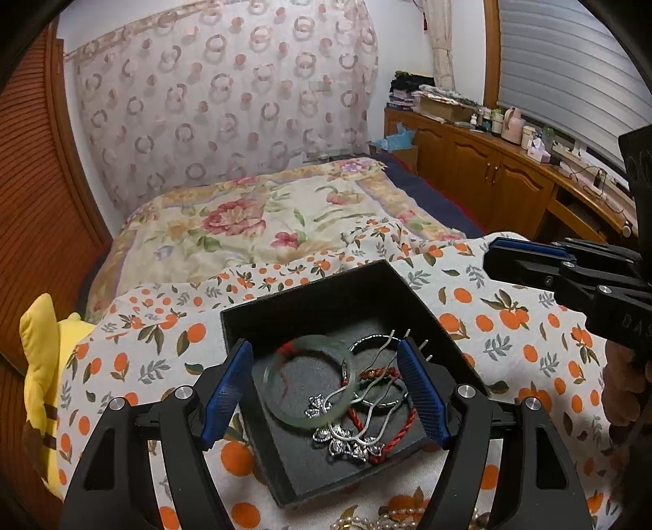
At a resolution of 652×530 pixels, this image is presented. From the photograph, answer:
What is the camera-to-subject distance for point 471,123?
124.3 cm

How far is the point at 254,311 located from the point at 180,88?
1.892 meters

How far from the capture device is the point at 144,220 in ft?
2.839

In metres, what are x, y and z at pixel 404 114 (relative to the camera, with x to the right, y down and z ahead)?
(0.616, -1.281, 1.600)

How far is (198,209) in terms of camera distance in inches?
38.87

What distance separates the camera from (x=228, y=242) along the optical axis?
0.785 metres

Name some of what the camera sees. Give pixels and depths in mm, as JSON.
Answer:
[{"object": "box", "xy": [326, 285], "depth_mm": 180}]

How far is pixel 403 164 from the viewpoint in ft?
3.989

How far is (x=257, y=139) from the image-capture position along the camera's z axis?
1630mm

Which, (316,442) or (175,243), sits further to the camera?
(175,243)

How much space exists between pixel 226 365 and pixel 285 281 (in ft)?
1.747

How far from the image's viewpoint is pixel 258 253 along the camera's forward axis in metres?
0.728

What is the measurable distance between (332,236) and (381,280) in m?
0.604

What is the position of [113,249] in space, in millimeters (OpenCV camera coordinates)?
(-860, -114, 740)

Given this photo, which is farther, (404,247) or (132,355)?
(404,247)

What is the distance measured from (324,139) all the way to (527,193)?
5.003 ft

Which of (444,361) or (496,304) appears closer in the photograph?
(444,361)

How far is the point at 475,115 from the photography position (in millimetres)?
1238
